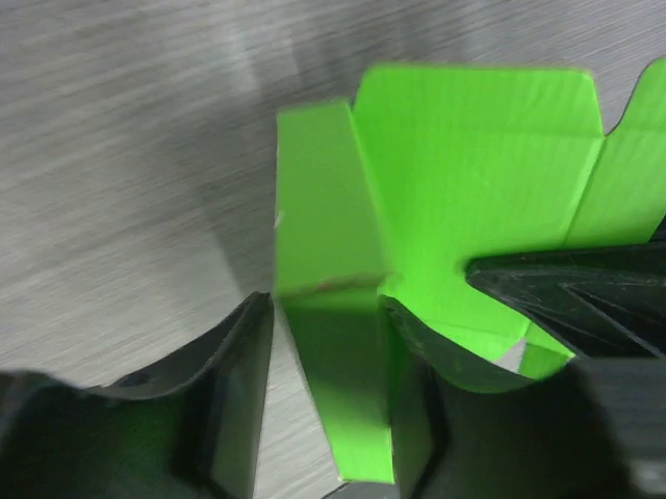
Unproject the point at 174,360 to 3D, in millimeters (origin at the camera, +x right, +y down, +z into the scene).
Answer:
(-33, 23, 85)

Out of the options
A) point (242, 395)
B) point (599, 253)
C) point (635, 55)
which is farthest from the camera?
point (635, 55)

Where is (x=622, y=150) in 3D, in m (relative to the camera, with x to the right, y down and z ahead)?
(0.090, -0.032, 0.126)

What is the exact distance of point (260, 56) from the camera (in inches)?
6.23

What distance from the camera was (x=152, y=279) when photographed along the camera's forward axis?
174 mm

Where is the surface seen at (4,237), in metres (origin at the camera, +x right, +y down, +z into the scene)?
(-0.118, -0.005, 0.145)

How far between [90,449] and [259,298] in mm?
92

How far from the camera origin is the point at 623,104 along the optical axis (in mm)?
259

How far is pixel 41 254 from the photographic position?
15.2cm

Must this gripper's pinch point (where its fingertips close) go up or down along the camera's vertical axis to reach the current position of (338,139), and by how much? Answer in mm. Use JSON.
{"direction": "up", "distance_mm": 52}

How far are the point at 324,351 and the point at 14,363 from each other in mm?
139

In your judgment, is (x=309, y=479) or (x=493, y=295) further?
(x=309, y=479)

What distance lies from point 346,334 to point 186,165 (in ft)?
0.333

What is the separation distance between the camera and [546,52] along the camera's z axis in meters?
0.217

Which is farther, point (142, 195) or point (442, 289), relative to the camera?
point (442, 289)

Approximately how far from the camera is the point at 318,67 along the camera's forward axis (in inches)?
6.66

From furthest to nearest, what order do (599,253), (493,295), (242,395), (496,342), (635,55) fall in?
(635,55)
(496,342)
(493,295)
(599,253)
(242,395)

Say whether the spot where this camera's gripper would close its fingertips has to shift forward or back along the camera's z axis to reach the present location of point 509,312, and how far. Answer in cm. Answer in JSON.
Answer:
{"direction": "forward", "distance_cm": 3.6}

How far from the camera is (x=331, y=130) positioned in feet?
0.414

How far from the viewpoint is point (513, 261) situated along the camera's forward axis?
0.161 m

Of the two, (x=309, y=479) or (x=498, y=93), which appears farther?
(x=309, y=479)

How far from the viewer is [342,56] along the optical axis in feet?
0.564

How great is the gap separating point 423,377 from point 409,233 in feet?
0.312

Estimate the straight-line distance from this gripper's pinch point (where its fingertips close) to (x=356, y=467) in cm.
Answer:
6.7

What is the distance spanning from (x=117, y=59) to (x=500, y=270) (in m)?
0.161

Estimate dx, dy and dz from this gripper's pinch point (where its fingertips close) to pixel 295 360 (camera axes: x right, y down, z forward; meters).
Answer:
(-0.018, 0.042, 0.077)

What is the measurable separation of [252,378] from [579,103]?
0.124 metres
